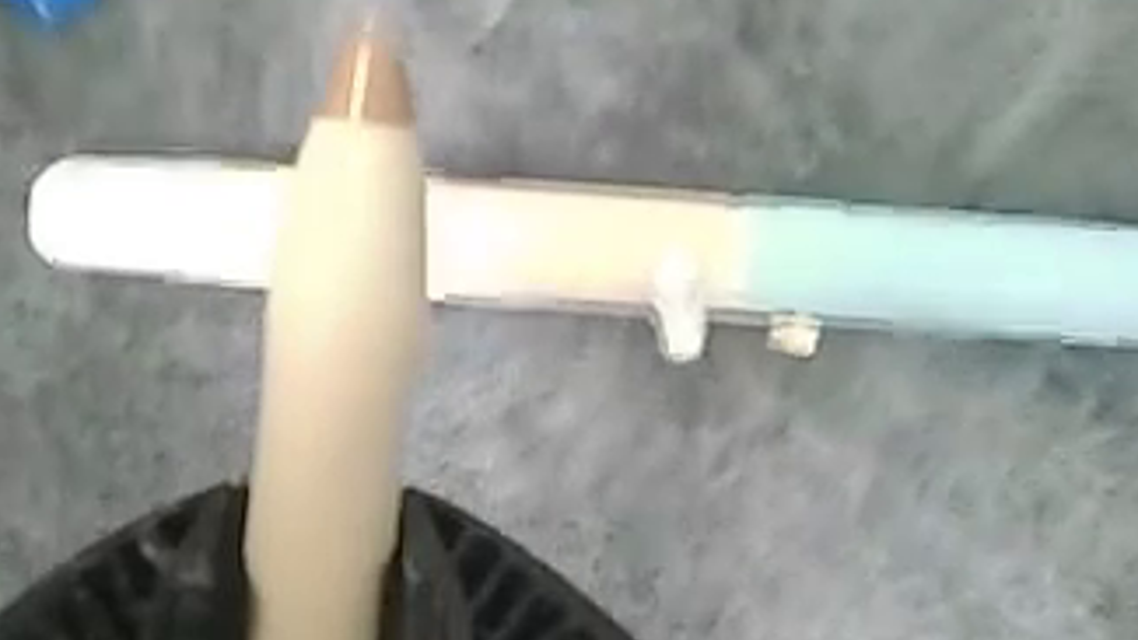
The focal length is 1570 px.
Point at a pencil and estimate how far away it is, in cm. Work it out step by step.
Location: (344, 299)
Edge pixels: (249, 573), (378, 586)
Size in pixels = √((378 - 249)² + (586 - 573)²) = 130 px
Actual size ≈ 1.0 cm
Distance from the camera = focal length · actual size / size in pixels = 1570 · 1.0 / 130 = 12.1 cm
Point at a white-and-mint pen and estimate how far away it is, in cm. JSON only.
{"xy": [681, 257], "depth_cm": 15.6}
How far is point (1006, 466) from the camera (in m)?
0.178
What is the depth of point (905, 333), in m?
0.173
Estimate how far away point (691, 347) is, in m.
0.159
